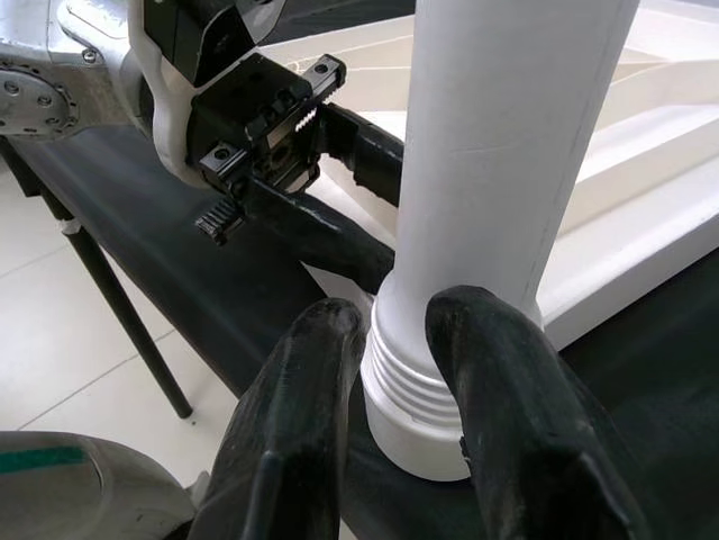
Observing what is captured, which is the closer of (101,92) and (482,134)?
(482,134)

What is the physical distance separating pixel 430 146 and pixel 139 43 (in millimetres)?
116

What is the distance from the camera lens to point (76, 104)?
205 mm

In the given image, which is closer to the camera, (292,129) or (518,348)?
(518,348)

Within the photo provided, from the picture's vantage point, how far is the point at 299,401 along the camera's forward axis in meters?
0.063

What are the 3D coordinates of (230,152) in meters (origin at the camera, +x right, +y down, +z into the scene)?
(-0.047, -0.042, 0.168)

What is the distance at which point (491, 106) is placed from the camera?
8.0 cm

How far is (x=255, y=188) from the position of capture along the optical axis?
167 millimetres

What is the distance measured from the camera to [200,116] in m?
0.170

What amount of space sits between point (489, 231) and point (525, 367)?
0.037m

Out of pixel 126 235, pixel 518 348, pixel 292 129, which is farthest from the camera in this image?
pixel 126 235

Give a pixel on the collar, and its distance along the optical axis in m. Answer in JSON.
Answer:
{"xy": [409, 381], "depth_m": 0.131}

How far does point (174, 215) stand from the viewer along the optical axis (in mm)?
316

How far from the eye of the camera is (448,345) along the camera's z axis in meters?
0.087

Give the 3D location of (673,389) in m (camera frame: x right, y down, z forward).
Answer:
(0.137, 0.053, 0.195)

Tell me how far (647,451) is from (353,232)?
0.475 feet

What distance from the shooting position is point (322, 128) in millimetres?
199

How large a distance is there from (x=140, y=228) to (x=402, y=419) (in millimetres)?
241
